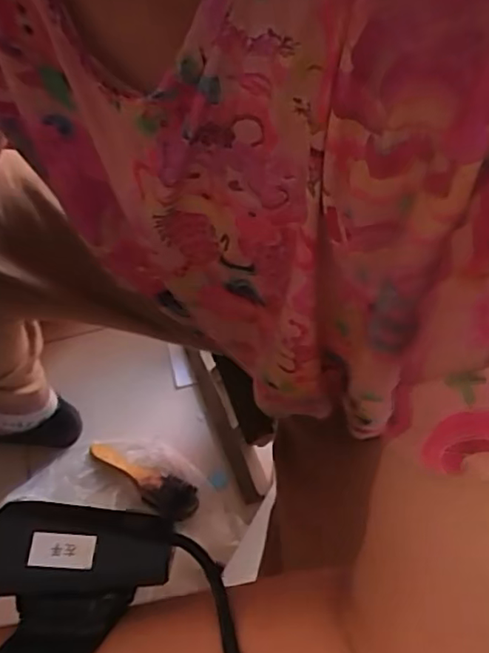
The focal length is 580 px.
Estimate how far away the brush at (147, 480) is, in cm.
78.0
